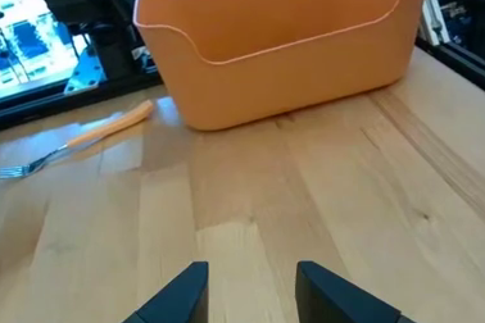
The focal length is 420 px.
Measured sideways from the fingers, the position of the orange-handled fork @ (136, 115) is 10.0 centimetres to the left.
The lateral and vertical move bringing the gripper in line with the orange bin @ (222, 22) is 0.0 centimetres to the left and 9.2 centimetres up.
Depth-wise, along the approach, the orange bin @ (222, 22) lies in front of the fingers by 43.5 centimetres.
Seen from the camera, the orange-handled fork @ (136, 115) lies at a depth of 48.3 centimetres.
